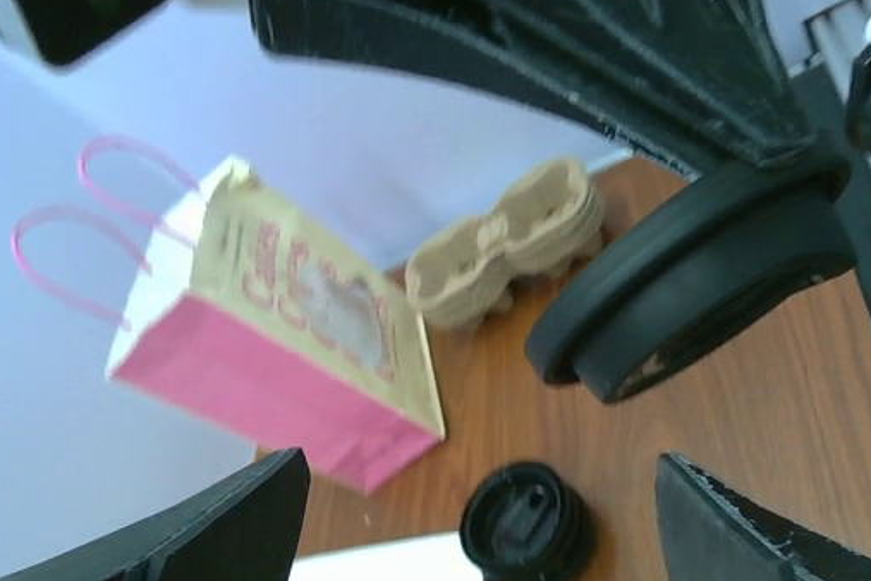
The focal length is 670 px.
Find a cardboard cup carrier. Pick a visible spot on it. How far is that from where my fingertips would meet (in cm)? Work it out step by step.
Where the fingertips would meet: pixel (479, 468), depth ≈ 14.8 cm
Cardboard cup carrier: pixel (505, 258), depth ≈ 65.3 cm
Forward = object depth - fingertip depth = 65.3 - 14.8 = 50.5 cm
Right of the fingertips ≈ -0.2 cm
Down from the fingertips ≈ -12.1 cm
Total distance = sqrt(forward^2 + right^2 + down^2) = sqrt(50.5^2 + (-0.2)^2 + (-12.1)^2) = 51.9 cm
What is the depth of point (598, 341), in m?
0.14
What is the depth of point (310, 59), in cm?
16.2
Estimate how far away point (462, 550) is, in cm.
53.5
